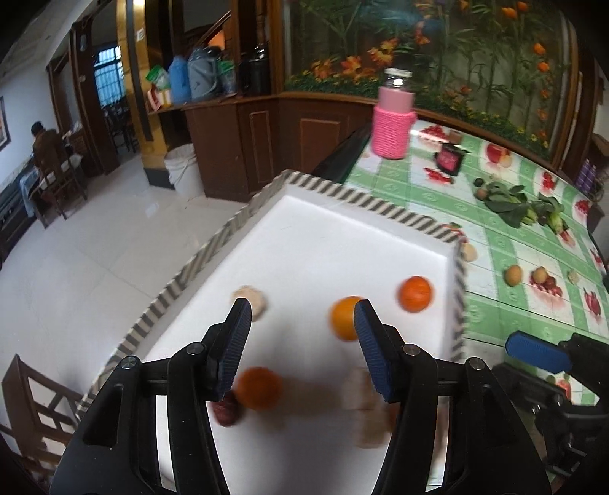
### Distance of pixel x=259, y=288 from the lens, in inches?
Pixel x=259, y=288 sits about 8 in away.

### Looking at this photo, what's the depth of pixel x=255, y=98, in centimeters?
About 110 cm.

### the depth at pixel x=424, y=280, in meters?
0.19 m.

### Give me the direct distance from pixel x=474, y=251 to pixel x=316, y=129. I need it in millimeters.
That's roughly 1202 mm.

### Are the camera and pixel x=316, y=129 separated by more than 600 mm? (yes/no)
yes

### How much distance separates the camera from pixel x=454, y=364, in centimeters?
About 7 cm.

